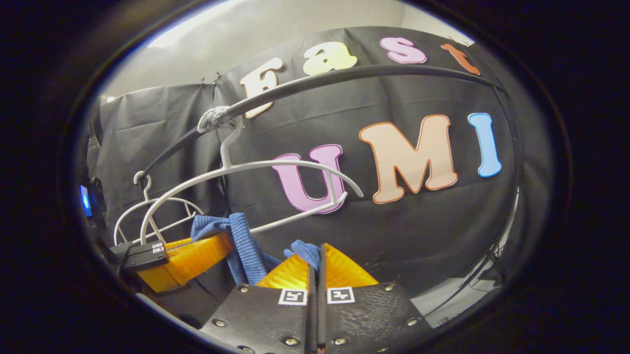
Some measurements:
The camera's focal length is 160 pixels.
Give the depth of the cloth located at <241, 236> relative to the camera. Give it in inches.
I'd estimate 5.1 in.

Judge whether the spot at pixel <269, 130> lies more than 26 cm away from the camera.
yes

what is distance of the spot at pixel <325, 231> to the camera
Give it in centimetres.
I'd say 63.0 cm.

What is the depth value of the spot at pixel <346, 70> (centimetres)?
I'd estimate 13.3 cm.

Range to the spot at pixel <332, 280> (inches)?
Close to 3.1 in.

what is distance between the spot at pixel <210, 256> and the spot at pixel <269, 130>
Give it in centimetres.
Close to 62.6 cm.

